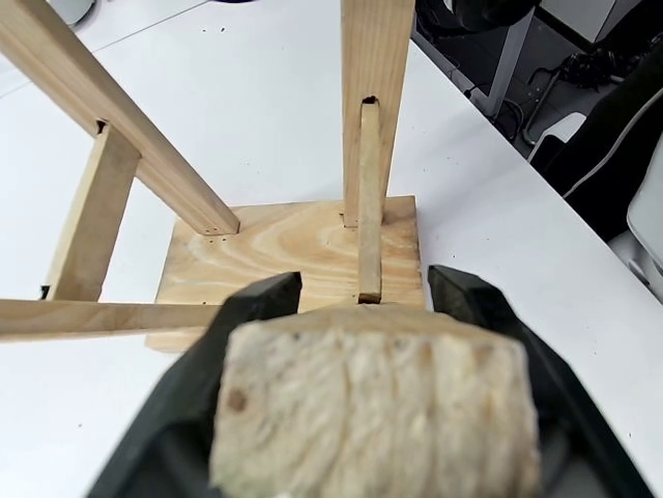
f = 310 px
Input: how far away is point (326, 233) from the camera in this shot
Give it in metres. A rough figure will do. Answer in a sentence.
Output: The z-distance from the camera to point (326, 233) is 0.26 metres.
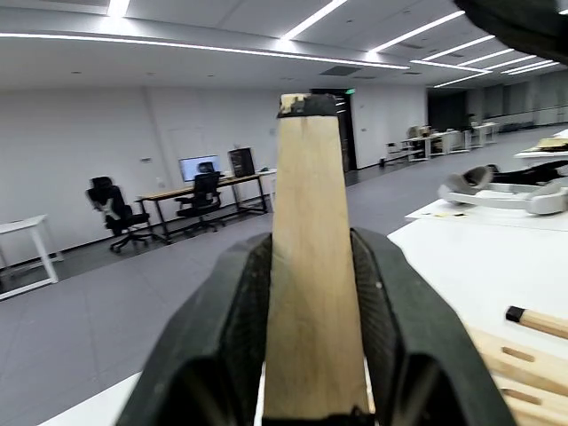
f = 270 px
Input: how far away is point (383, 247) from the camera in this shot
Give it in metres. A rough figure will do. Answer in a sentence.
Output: The z-distance from the camera to point (383, 247) is 0.08 metres.
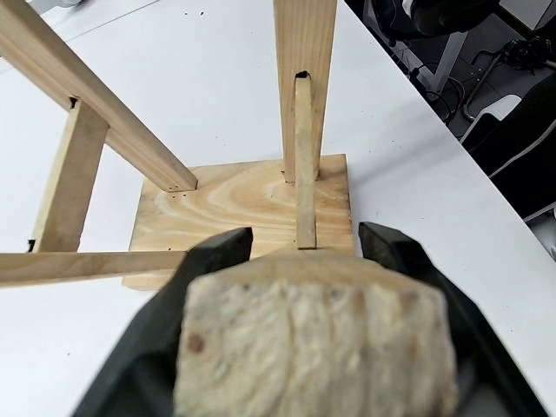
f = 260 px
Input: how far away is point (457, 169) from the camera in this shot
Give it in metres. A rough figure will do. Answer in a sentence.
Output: The z-distance from the camera to point (457, 169) is 0.27 metres.
